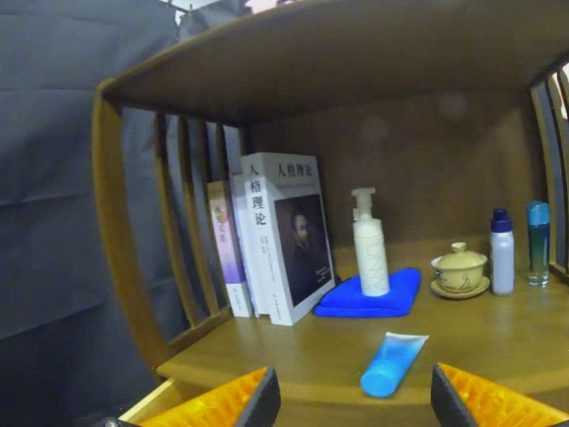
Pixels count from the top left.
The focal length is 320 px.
[request] Point to the small lidded ceramic cup.
[reply] (460, 269)
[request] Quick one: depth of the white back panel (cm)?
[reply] I'd need a view that shows the white back panel, and this one doesn't.
[request] Camera distance of the blue tube at (392, 364) (cm)?
[reply] 23.9 centimeters
[request] Could you estimate how far the spot at pixel (312, 381) is from the camera (cm)?
[reply] 27.7 centimeters
